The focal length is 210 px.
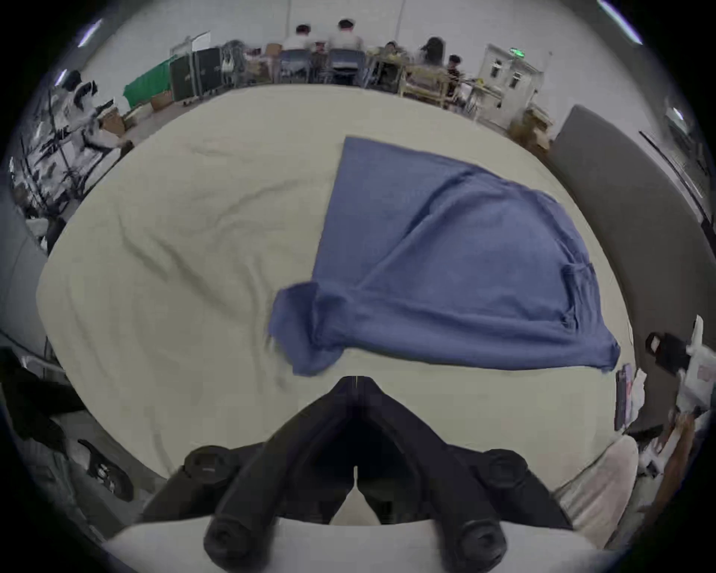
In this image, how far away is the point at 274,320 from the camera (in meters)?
0.184

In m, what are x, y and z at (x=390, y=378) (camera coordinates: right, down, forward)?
(0.030, 0.084, 0.184)

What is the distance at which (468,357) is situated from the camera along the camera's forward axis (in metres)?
0.199

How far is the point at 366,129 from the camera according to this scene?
44.9 centimetres

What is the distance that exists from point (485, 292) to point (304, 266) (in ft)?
0.742

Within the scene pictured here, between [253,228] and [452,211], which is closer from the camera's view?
[253,228]

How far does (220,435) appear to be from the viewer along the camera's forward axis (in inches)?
5.22

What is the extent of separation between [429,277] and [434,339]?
0.249ft

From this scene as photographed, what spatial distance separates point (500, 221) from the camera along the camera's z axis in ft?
1.101

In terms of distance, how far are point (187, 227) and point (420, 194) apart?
0.363 meters

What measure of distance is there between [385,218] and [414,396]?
0.729 feet

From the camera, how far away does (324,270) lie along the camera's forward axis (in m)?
0.226

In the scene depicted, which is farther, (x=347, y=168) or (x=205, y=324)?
(x=347, y=168)

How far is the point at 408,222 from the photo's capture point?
0.928 ft

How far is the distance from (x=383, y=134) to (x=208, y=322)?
542 millimetres

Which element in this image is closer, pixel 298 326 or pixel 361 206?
pixel 298 326

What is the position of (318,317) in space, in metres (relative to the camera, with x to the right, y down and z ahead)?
(-0.038, 0.028, 0.199)

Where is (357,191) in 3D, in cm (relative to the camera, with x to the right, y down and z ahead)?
(0.0, -14.5, 30.1)

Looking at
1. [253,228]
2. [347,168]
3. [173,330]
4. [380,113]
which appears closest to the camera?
[173,330]

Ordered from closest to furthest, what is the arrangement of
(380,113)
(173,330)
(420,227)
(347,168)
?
1. (173,330)
2. (420,227)
3. (347,168)
4. (380,113)

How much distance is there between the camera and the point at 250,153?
33.3 cm

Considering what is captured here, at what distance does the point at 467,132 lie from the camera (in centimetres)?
63.3

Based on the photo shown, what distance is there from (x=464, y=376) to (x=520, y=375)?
9.5cm
